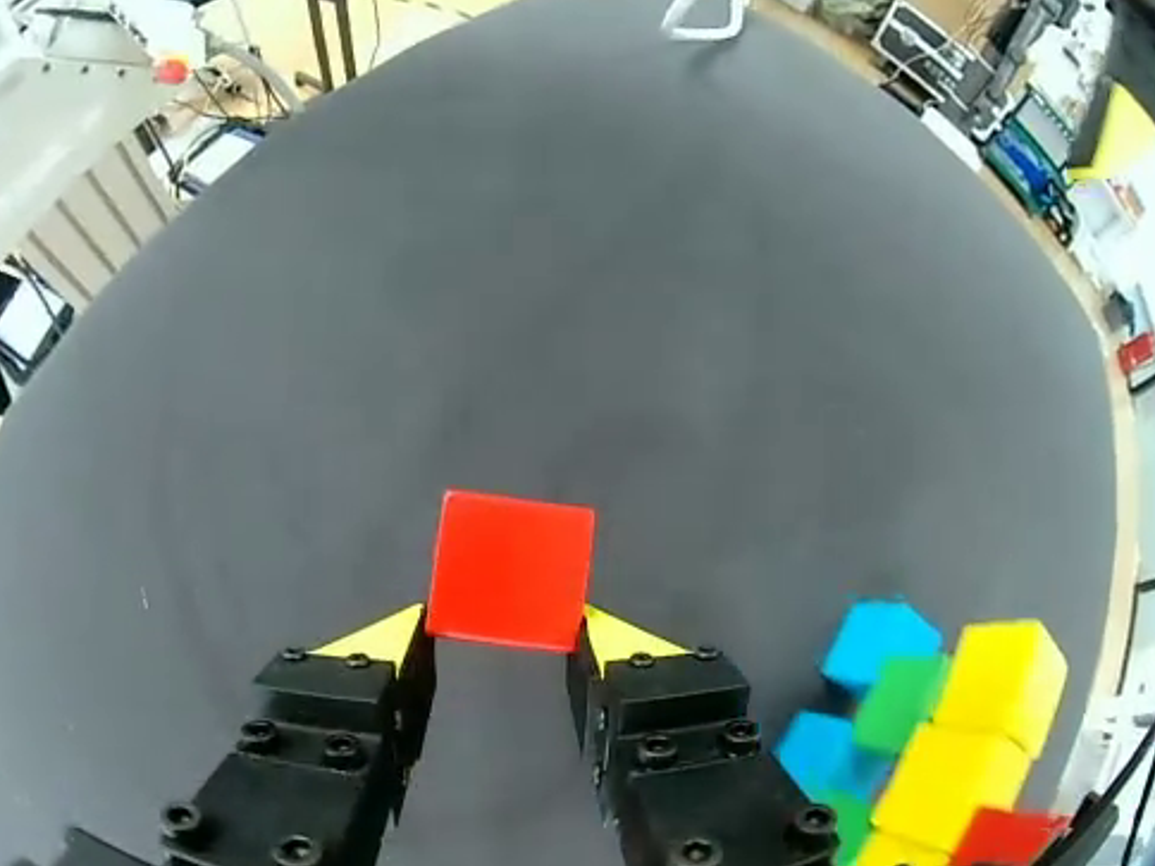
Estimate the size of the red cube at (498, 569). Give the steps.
Physical size ≈ 2.8 cm
Edge pixels: (436, 561), (585, 582)
Size in the image = √((585 - 436)² + (582 - 561)²) = 150 px
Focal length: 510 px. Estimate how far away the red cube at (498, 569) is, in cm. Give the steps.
Distance = focal length · physical size / size in the image = 510 · 2.8 / 150 = 9.5 cm
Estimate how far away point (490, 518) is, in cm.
9.3
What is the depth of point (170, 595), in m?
0.131
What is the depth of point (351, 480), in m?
0.151
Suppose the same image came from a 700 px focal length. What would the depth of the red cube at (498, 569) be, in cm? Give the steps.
Distance = focal length · physical size / size in the image = 700 · 2.8 / 150 = 13.1 cm
